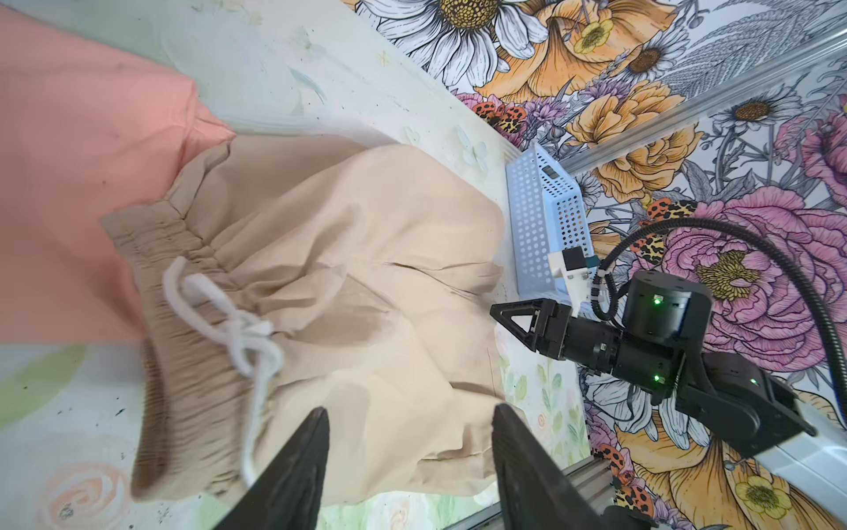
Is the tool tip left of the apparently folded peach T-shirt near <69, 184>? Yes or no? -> no
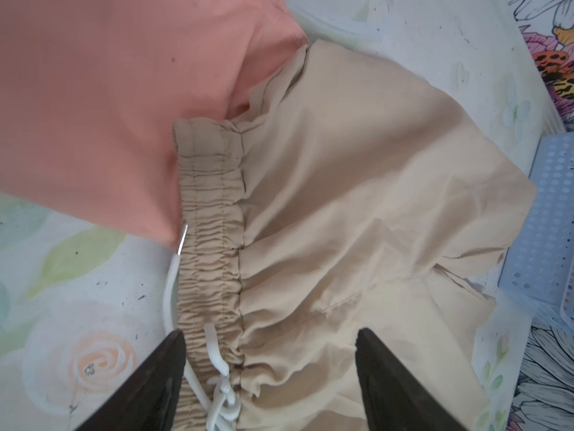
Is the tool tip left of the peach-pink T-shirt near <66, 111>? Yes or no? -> no
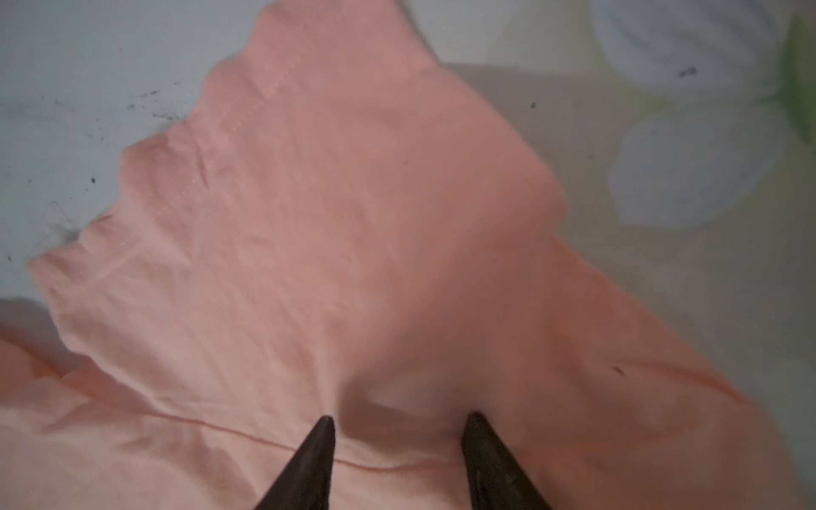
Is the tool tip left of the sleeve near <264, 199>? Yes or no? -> no
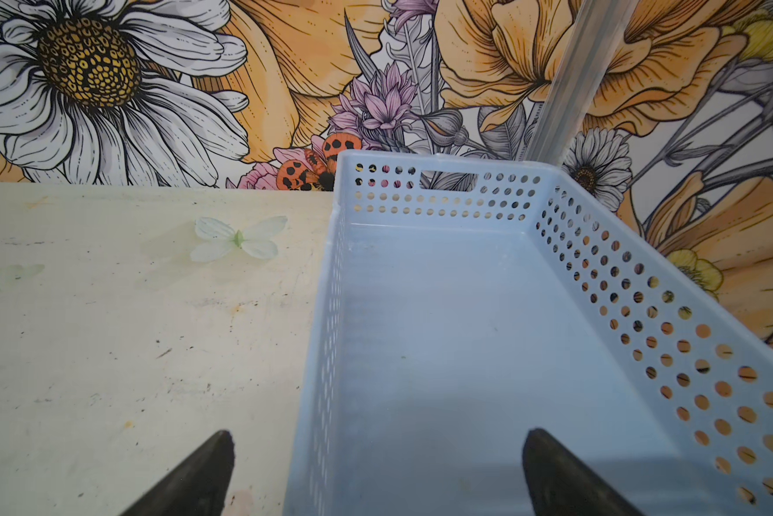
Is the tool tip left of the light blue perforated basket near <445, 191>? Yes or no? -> yes
